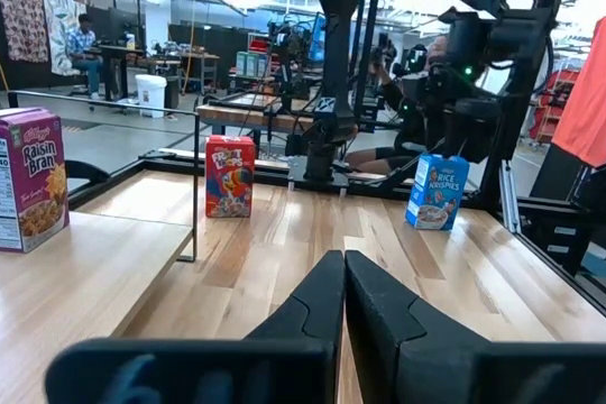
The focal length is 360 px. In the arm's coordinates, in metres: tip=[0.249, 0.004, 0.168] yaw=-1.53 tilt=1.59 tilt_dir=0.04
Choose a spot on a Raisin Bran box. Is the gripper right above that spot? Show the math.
Raisin Bran box: at (11, 138)
Where the gripper would land: below the picture
Gap right in the picture ~ -0.270 m
Gap up in the picture ~ 0.212 m
Picture right, in the arm's axes = (cos(yaw), sin(yaw)) = (cos(-1.53), sin(-1.53)) = (0.041, -0.999)
Picture up, in the arm's axes = (-sin(yaw), cos(yaw)) = (0.999, 0.041)
Move = gap right * picture right + gap up * picture up = -0.270 * (0.041, -0.999) + 0.212 * (0.999, 0.041) = (0.201, 0.278) m
Goal = tip + move = (0.249, 0.004) + (0.201, 0.278) = (0.450, 0.282) m
Length of the move = sqrt(0.201**2 + 0.278**2) = 0.343 m
Lined up (within 0.02 m)? 0.343 >= 0.02, so no
